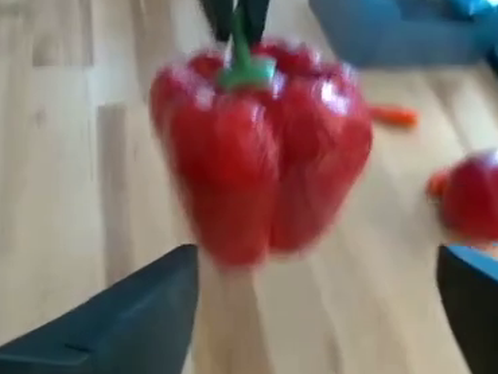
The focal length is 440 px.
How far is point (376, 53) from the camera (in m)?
0.409
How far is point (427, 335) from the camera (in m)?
0.290
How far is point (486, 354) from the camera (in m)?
0.085
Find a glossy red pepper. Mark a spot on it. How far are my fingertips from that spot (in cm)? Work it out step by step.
Where the fingertips would meet: pixel (326, 263), depth ≈ 10.9 cm
Glossy red pepper: pixel (267, 145), depth ≈ 11.3 cm
Ahead = object depth - fingertip depth = 11.3 - 10.9 = 0.4 cm
Right of the fingertips ≈ -1.5 cm
Down from the fingertips ≈ -3.0 cm
Straight-line distance = √(ahead² + right² + down²) = √(0.4² + (-1.5)² + (-3.0)²) = 3.4 cm
